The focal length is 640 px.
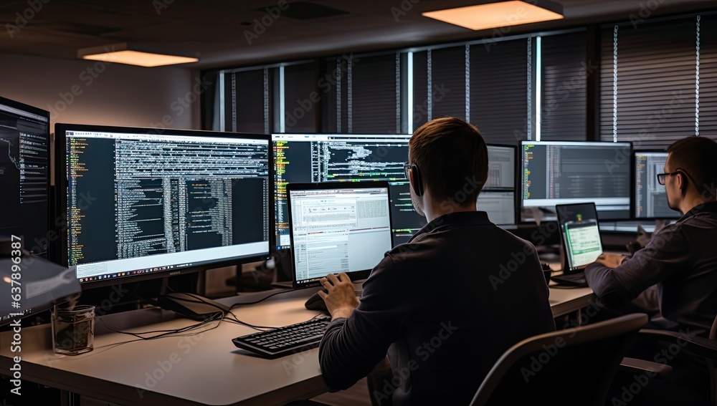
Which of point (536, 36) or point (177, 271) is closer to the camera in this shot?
point (177, 271)

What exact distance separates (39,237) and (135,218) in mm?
297

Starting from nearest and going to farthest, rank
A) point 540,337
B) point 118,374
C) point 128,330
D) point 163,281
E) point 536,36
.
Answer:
point 540,337 < point 118,374 < point 128,330 < point 163,281 < point 536,36

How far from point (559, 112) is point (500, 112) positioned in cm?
54

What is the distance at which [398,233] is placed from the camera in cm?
246

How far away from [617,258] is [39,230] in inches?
87.2

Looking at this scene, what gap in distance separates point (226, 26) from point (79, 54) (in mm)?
1632

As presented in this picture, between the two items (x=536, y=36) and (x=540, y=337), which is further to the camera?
(x=536, y=36)

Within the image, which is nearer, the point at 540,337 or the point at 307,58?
the point at 540,337

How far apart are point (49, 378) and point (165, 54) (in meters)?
4.79

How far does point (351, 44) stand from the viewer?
6.26 meters

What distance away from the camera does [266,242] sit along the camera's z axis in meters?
2.16

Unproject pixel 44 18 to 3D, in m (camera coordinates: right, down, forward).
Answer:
(-2.52, -1.48, 5.16)

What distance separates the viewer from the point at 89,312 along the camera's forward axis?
1.54 m

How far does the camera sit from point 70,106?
744 cm

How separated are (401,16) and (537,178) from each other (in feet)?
7.46

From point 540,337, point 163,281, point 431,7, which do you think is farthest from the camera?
point 431,7

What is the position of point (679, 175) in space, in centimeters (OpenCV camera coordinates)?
(120, -10, 241)

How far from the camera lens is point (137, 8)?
4773 mm

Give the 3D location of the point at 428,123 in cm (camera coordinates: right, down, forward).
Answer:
(15, -18, 142)

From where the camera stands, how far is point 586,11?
479 centimetres

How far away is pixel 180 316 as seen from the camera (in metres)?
1.93

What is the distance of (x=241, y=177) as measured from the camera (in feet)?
6.75
